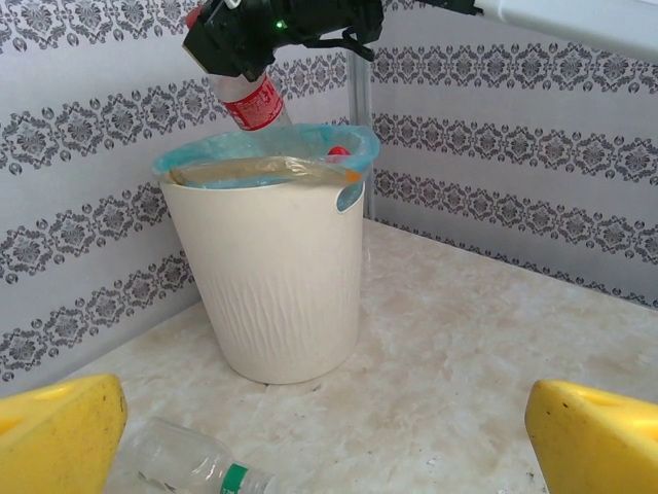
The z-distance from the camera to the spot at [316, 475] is 445 millimetres.
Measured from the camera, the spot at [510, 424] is 477 millimetres away.
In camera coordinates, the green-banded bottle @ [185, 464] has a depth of 428 millimetres.
